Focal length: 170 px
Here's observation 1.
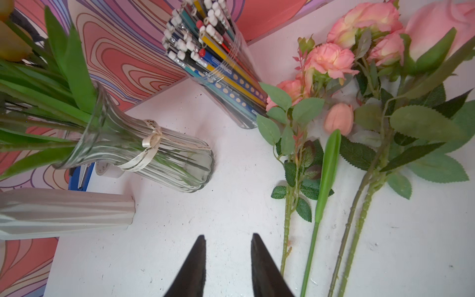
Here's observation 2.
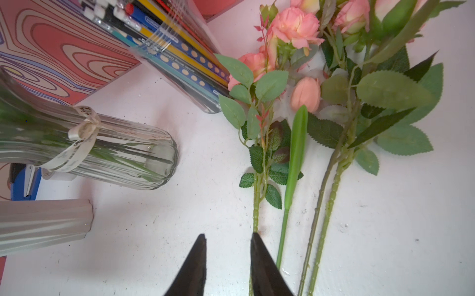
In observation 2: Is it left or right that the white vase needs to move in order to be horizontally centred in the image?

right

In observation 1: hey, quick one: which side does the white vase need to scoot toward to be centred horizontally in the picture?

right

